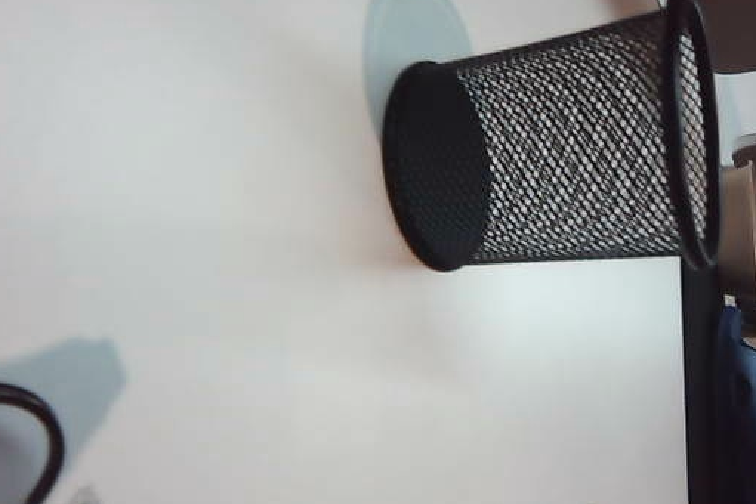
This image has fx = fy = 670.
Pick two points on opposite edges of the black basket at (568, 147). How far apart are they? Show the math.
Real size ≈ 12.8 cm
Edge pixels: (383, 131), (716, 127)
Size in pixels = sqrt((716 - 383)^2 + (131 - 127)^2) = 333 px
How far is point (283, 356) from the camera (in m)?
0.191
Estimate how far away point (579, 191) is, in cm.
22.1
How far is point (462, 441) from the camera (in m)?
0.279
